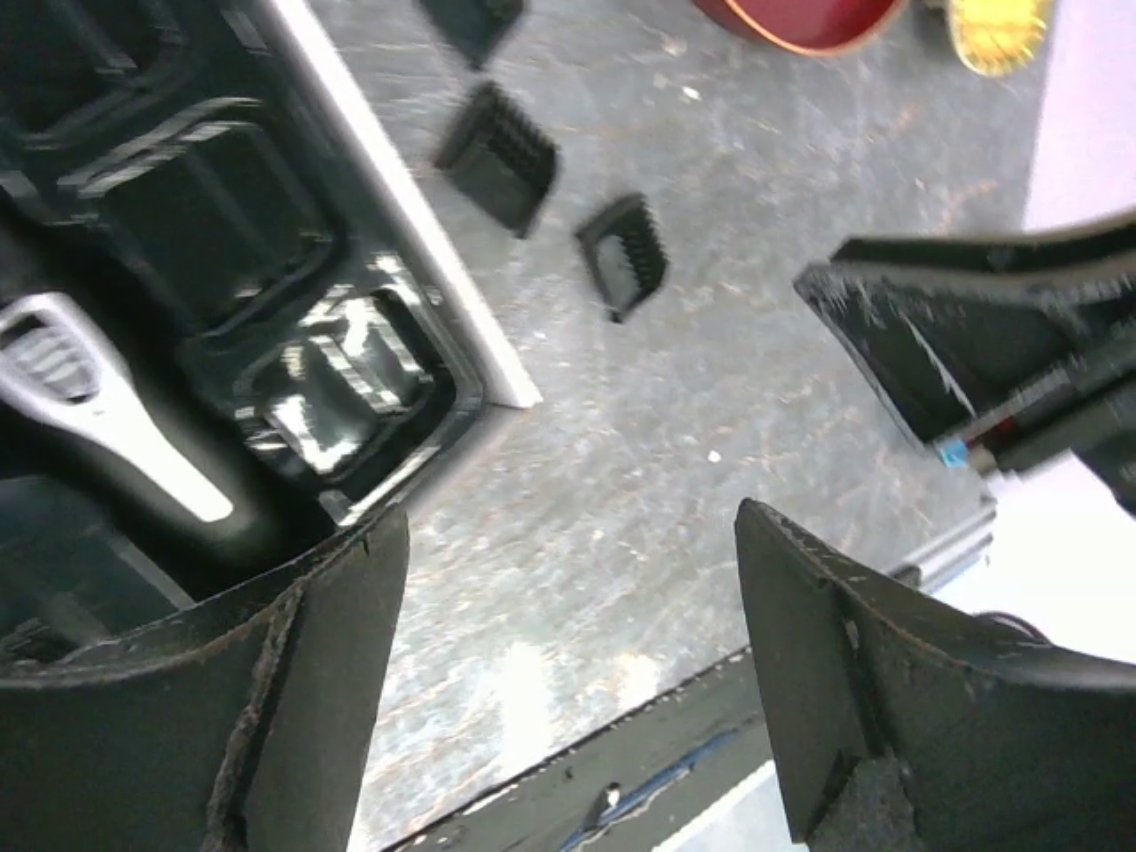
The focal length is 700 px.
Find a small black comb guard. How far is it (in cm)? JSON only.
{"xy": [499, 158], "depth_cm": 27.6}
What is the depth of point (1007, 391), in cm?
22.7
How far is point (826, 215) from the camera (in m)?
0.45
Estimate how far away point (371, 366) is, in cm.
22.2
